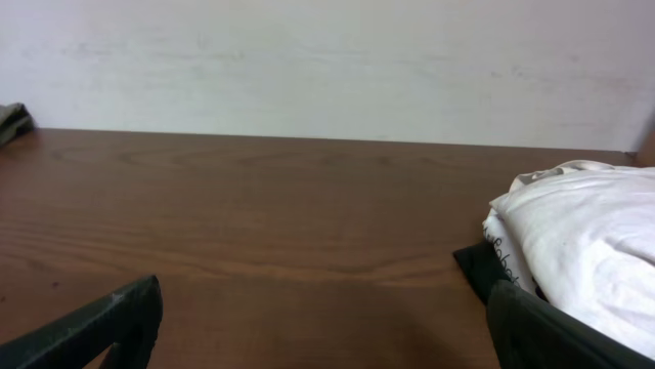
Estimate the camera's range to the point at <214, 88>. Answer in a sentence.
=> The camera is separated from the point at <214, 88> by 22.6 inches.
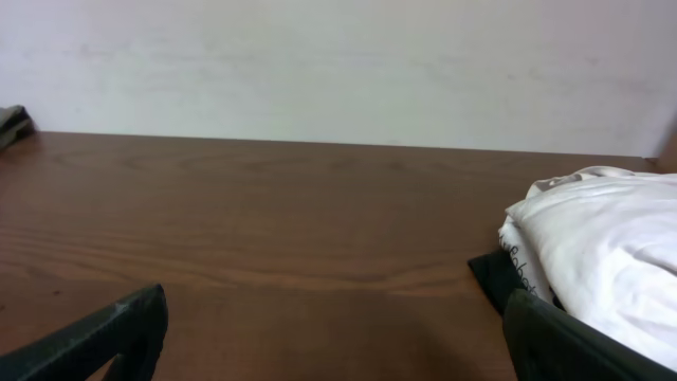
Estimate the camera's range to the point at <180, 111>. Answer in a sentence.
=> The camera is separated from the point at <180, 111> by 23.4 inches.
